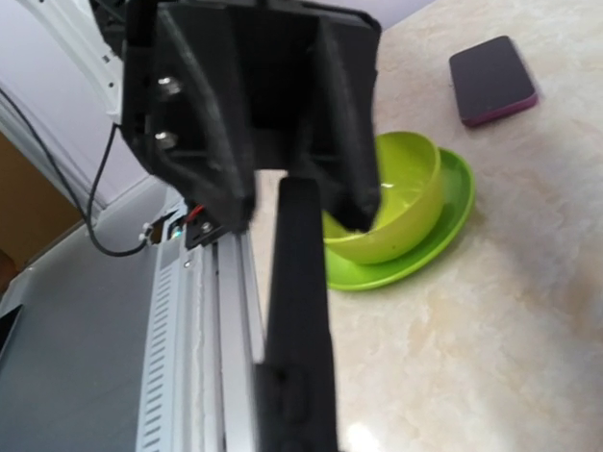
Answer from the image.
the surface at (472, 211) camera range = 350mm
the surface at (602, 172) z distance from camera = 304mm
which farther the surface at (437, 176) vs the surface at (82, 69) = the surface at (82, 69)
